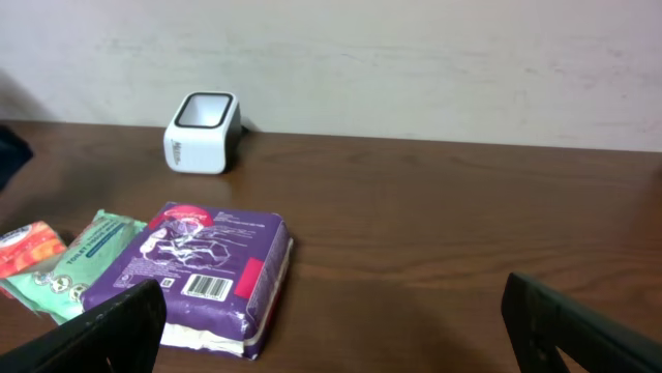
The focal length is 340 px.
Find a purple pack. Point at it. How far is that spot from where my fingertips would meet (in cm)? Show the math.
Where the fingertips would meet: pixel (327, 308), depth ≈ 9.5 cm
Purple pack: pixel (212, 252), depth ≈ 26.2 cm
Ahead = object depth − fingertip depth = 26.2 − 9.5 = 16.7 cm
Right of the fingertips ≈ -9.0 cm
Down from the fingertips ≈ 1.8 cm
Straight-line distance = √(ahead² + right² + down²) = √(16.7² + (-9.0)² + 1.8²) = 19.1 cm
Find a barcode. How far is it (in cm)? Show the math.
Pixel: (205, 286)
Opposite edges: (186, 283), (228, 291)
Apparent size = √((228 − 186)² + (291 − 283)²) = 43 px
True size ≈ 3.0 cm
Depth = focal length × true size / apparent size = 340 × 3.0 / 43 = 23.7 cm
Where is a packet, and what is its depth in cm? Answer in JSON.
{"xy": [49, 289], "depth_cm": 25.3}
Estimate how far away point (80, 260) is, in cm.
27.0
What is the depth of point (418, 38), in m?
0.500
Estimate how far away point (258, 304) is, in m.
0.238
